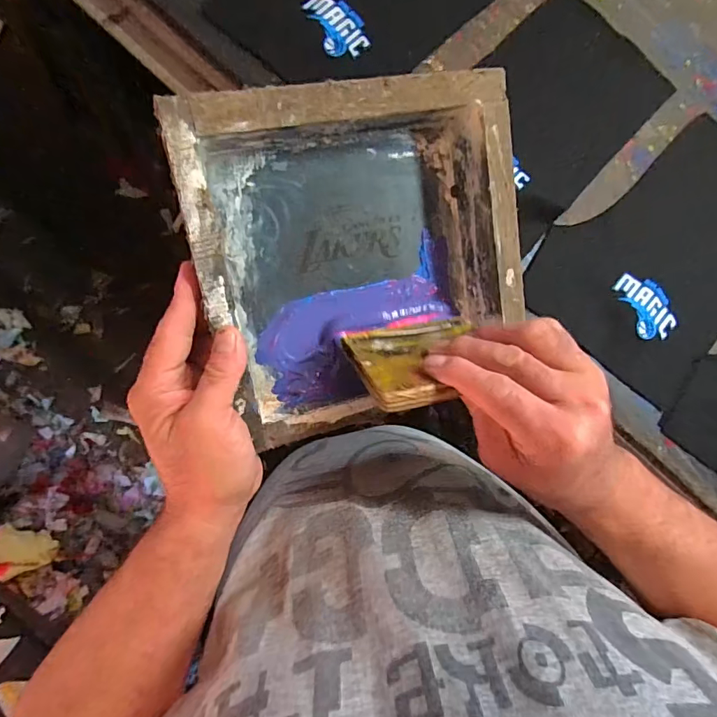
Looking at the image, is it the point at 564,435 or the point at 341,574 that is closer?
the point at 564,435

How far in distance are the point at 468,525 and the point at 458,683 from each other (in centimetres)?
10.4

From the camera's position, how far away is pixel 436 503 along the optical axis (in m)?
0.33

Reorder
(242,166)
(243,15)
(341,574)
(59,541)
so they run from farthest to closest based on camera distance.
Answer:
(59,541) → (243,15) → (242,166) → (341,574)

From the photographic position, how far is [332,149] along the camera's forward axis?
1.141 ft

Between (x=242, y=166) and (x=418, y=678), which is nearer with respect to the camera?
(x=418, y=678)

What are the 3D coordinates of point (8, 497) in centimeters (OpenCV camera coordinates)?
(-85.7, 34.0, 112.4)

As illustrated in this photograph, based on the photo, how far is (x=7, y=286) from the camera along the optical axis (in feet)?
4.23

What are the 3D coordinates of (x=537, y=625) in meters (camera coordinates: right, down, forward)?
(0.093, 0.138, 0.236)

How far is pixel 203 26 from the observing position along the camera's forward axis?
556 mm

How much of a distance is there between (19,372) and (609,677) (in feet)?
5.00

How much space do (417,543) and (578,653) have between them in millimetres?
106

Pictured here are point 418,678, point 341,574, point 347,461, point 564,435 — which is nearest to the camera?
point 418,678

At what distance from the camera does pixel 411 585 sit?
271 millimetres

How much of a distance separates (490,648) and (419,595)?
46 millimetres

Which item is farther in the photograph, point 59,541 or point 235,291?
point 59,541

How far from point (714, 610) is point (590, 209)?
1.426 feet

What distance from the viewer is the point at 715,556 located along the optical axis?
0.31 meters

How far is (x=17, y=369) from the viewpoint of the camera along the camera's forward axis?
1.29 m

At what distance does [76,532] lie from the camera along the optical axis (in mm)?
1215

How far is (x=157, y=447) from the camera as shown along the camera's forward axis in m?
0.28

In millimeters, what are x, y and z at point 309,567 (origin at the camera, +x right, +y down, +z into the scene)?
(-33, 143, 312)

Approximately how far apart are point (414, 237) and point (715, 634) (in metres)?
0.34
